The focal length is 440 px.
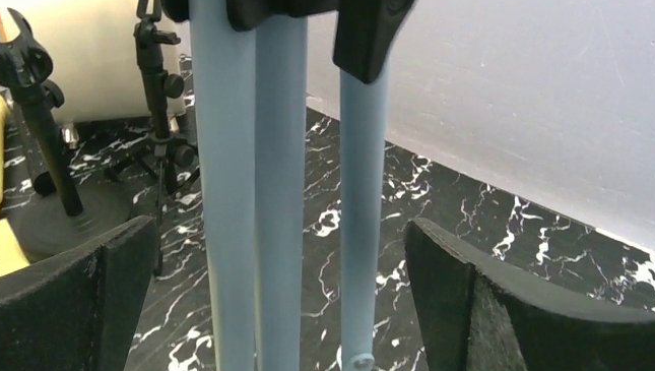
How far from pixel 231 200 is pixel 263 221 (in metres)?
0.017

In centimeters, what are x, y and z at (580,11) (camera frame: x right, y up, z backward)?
(24.3, 16.7, -43.1)

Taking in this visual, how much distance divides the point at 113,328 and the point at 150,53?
12.21 inches

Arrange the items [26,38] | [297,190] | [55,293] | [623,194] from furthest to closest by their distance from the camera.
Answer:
[623,194] → [26,38] → [297,190] → [55,293]

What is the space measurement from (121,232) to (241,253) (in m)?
0.038

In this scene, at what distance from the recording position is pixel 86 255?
100 mm

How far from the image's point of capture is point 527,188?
0.535 metres

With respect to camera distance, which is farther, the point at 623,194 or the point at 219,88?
the point at 623,194

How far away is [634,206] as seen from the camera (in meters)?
0.482

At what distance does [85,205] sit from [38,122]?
0.112m

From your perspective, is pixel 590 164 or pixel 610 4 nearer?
pixel 610 4

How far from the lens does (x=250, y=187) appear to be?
107mm

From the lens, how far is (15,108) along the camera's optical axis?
559mm

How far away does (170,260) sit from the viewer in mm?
419

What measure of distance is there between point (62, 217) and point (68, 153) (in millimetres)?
145

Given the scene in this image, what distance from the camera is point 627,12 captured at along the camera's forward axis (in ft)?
1.346

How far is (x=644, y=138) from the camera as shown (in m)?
0.448

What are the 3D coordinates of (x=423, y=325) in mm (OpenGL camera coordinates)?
(28, -41, -132)

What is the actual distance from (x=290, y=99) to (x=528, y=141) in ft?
1.552

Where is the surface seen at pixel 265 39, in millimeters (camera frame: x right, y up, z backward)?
(-14, 34, -100)

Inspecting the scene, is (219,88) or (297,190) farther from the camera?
(297,190)

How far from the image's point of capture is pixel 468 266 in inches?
3.91

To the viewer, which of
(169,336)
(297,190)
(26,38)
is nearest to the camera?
(297,190)
